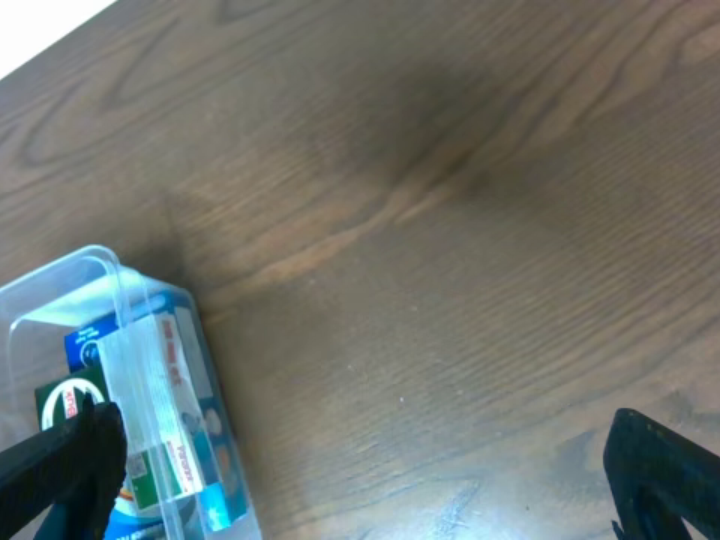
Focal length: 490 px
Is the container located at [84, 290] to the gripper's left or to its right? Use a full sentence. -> Measured against the claw, the container lies left.
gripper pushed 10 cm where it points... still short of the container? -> Yes.
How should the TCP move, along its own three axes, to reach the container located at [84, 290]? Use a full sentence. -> Move the gripper 18.9 cm left, 7.7 cm down and 21.5 cm forward.
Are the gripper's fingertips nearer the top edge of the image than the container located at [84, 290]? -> No.
